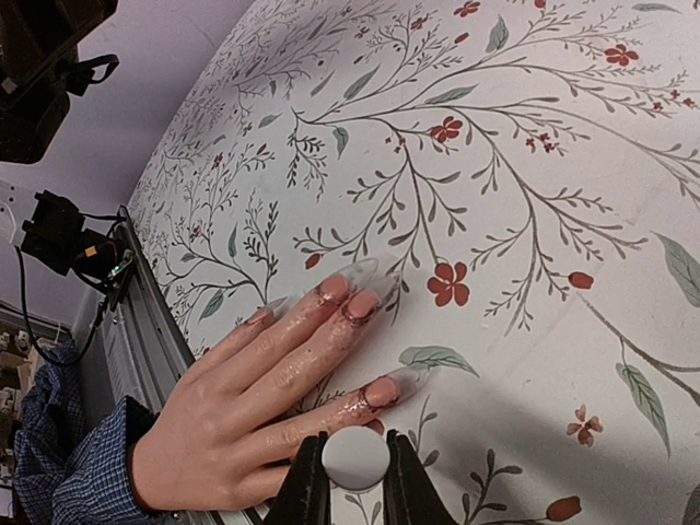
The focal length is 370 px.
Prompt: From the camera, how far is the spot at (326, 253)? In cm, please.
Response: 18.3cm

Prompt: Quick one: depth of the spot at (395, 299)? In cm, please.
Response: 14.8cm

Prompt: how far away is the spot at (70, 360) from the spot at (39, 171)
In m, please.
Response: 0.348m

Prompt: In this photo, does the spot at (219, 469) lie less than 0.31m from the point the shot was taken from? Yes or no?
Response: yes

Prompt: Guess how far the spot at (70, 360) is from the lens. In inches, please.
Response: 18.8in

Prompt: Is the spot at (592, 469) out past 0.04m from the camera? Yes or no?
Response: yes

